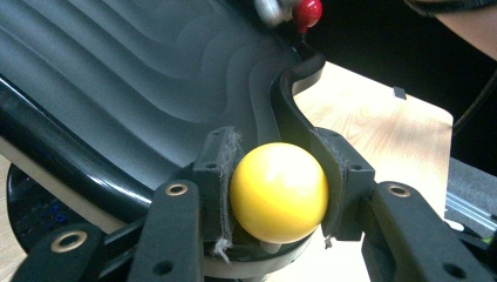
toward the red knob, the camera-relative depth direction for the yellow ball: farther
Sliding the yellow ball over to the red knob would move it in the image in this vertical direction: up.
